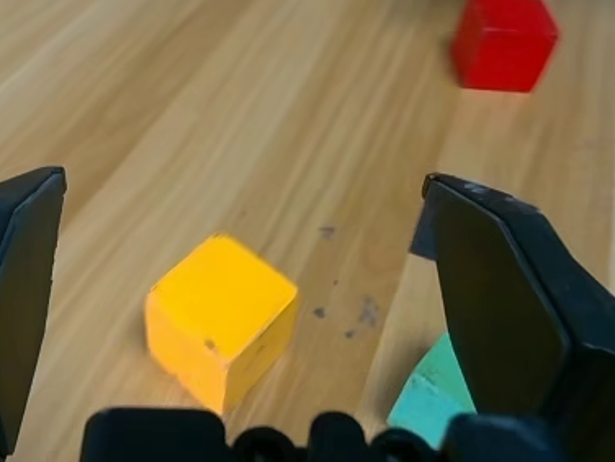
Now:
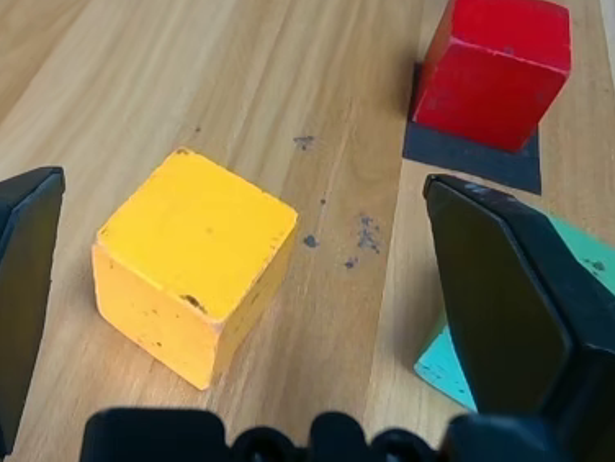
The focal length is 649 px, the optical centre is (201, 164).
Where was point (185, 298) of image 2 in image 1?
[206, 343]
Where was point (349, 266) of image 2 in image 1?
[348, 335]
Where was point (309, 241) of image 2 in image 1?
[319, 313]
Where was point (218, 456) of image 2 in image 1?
on the gripper
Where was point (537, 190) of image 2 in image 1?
hidden
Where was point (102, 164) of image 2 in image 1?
[164, 236]
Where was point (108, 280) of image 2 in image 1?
[155, 325]
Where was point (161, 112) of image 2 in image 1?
[215, 198]
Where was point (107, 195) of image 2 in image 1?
[165, 261]
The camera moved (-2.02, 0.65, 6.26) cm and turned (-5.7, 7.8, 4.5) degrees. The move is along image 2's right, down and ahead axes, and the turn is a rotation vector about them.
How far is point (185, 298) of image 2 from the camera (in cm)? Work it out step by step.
In image 1: (206, 343)
Lens distortion: small
Corrected for the turn = (206, 343) rotated by (5.7, -7.8, -4.5) degrees = (129, 279)
Parallax in x = 129 − 185 = -56 px
Pixels from centre = 129 − 201 = -72 px
Depth = (focal length × move right − pixels from centre × move ahead) ÷ parallax = (649 × (-2.02) − (-72) × 6.26) ÷ (-56) = (-1310.98 − (-450.72)) ÷ (-56) = -860.26 ÷ (-56) = 15.4 cm
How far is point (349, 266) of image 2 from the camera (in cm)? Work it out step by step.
In image 1: (348, 335)
Lens distortion: small
Corrected for the turn = (348, 335) rotated by (5.7, -7.8, -4.5) degrees = (265, 256)
Parallax in x = 265 − 349 = -84 px
Pixels from centre = 265 − 201 = 64 px
Depth = (focal length × move right − pixels from centre × move ahead) ÷ parallax = (649 × (-2.02) − 64 × 6.26) ÷ (-84) = (-1310.98 − 400.64) ÷ (-84) = -1711.62 ÷ (-84) = 20.4 cm
